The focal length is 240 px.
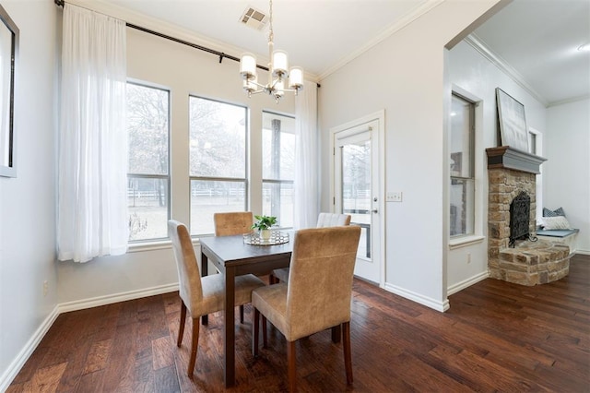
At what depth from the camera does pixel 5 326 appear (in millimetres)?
1399

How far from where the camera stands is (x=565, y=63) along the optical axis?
12.0ft

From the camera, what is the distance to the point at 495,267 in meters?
3.26

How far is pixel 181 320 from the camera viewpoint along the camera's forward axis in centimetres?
176

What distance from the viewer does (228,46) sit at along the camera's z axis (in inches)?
124

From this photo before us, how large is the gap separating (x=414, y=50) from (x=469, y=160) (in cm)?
169

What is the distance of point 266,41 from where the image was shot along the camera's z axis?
306 cm

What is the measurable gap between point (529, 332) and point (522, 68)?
13.1ft

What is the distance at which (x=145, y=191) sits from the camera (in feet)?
9.14

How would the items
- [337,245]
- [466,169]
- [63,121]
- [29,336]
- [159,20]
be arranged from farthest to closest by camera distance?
[466,169], [159,20], [63,121], [29,336], [337,245]

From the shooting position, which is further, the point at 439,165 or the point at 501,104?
the point at 501,104

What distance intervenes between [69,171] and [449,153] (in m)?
3.66

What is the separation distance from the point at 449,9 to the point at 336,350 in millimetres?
3156

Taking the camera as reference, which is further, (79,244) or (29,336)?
(79,244)

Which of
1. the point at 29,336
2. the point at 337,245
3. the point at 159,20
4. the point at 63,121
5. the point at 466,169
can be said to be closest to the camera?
the point at 337,245

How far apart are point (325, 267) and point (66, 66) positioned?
2915 millimetres

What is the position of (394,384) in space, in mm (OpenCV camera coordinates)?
(588, 1114, 1423)

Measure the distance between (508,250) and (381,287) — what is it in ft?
6.17

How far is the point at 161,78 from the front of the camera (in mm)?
2793

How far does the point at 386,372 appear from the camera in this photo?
153 cm

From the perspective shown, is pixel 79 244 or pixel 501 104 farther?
pixel 501 104

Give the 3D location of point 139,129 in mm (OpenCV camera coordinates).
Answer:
(-1790, -770, 2762)

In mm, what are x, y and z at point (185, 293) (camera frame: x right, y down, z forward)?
(-736, 655, 1613)
